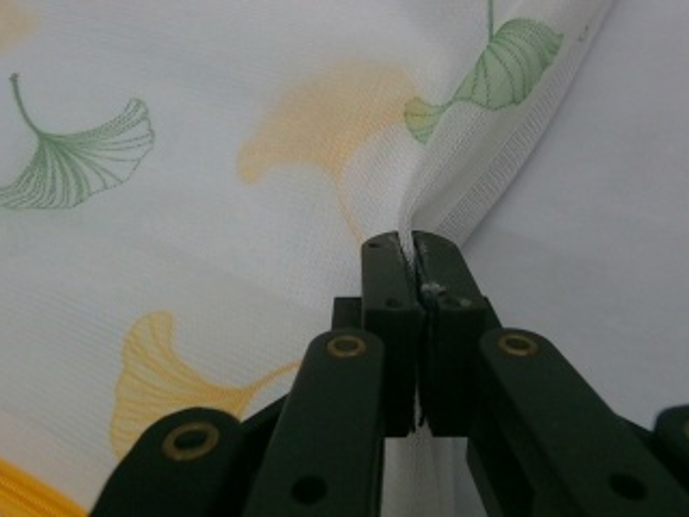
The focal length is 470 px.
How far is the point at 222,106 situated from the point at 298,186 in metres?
0.044

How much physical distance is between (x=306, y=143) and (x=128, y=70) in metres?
0.076

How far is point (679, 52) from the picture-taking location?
0.132 metres

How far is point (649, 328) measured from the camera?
0.123 meters

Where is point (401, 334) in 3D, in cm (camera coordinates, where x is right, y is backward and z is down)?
(1.0, -8.0, 1.3)

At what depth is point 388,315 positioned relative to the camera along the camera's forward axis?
79mm

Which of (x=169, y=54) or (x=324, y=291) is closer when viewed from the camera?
(x=324, y=291)

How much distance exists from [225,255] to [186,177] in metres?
0.034

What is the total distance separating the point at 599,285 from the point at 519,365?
8.0 cm

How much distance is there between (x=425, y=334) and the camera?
0.083 meters

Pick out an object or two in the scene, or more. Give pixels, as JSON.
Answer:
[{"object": "bag", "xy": [141, 246]}]

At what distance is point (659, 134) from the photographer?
130mm

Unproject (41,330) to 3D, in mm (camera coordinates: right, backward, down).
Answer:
(-99, -161, 24)

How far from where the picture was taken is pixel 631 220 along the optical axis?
128mm

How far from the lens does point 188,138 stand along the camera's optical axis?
0.178 meters

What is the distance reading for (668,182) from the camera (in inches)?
5.13

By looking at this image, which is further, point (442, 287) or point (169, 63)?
point (169, 63)

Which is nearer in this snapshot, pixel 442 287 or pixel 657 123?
pixel 442 287
